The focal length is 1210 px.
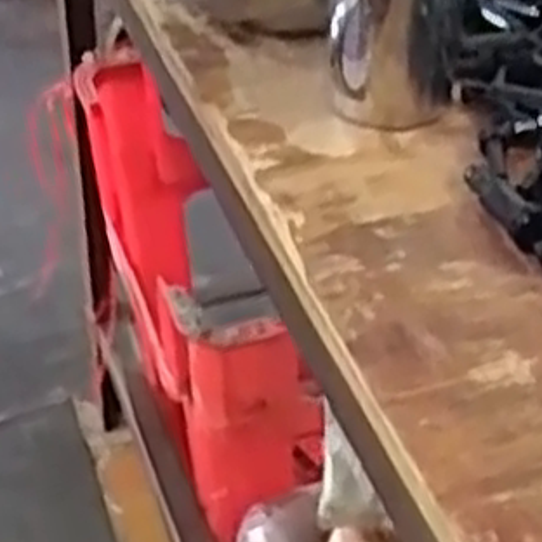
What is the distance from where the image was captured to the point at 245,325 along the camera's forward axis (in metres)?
0.918

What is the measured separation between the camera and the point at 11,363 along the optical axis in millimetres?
1608

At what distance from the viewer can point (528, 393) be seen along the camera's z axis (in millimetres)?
537

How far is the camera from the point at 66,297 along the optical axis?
1.717 metres

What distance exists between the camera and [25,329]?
165.7 centimetres

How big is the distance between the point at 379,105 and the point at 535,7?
15.6 centimetres

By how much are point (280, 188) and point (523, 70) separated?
18.1 cm

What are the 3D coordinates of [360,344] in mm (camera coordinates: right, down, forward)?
(42, 34, 561)

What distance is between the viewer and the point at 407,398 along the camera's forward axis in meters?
0.532

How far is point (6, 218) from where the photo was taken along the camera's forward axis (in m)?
1.813

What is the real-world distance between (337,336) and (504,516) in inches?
4.87

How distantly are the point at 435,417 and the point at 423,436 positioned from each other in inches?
0.51

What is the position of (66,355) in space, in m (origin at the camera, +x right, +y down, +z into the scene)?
(-0.266, 0.109, 1.631)

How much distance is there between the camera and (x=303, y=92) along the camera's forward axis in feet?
2.406

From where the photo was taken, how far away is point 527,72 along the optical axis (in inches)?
28.42

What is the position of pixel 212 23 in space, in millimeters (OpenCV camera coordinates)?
(-39, -164, 793)
